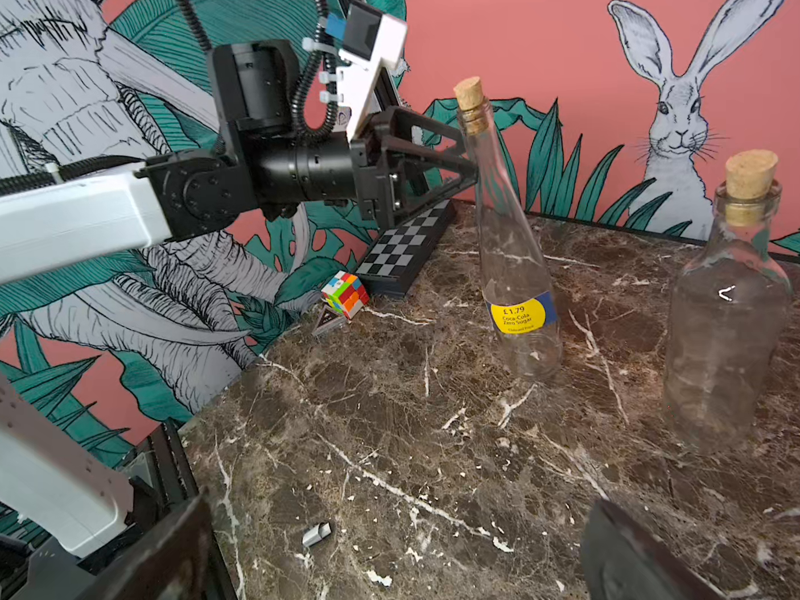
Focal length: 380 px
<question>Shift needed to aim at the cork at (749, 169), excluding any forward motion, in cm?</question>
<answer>right 19.8, up 5.3</answer>
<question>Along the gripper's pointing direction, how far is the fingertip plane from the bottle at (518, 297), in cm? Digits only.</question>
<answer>29.6</answer>
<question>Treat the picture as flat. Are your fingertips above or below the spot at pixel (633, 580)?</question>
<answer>above</answer>
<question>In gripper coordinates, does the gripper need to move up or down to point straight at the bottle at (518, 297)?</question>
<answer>down</answer>
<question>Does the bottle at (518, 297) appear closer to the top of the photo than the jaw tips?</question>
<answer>yes</answer>
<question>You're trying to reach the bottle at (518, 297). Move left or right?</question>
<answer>right</answer>
